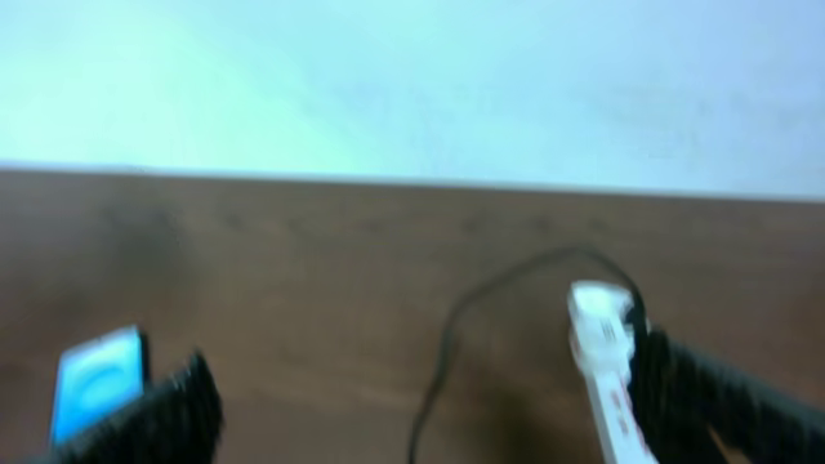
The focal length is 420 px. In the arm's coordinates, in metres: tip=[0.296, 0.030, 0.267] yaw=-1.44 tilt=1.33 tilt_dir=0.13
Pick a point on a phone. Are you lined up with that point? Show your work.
Phone: pixel (105, 366)
Where the gripper would land if lowered vertically: below the image
Error right in the image ≈ -0.295 m
Error up in the image ≈ 0.176 m
Image right, in the arm's axes = (cos(yaw), sin(yaw)) = (cos(-1.44), sin(-1.44)) = (0.130, -0.991)
Image up, in the arm's axes = (-sin(yaw), cos(yaw)) = (0.991, 0.130)
Move = error right × image right + error up × image up = -0.295 × (0.130, -0.991) + 0.176 × (0.991, 0.130) = (0.136, 0.315) m
New position = tip + move = (0.296, 0.030) + (0.136, 0.315) = (0.432, 0.345) m
Distance to move = √(0.136² + 0.315²) = 0.343 m
Lined up (within 0.02 m)? 0.343 ≥ 0.02, so no
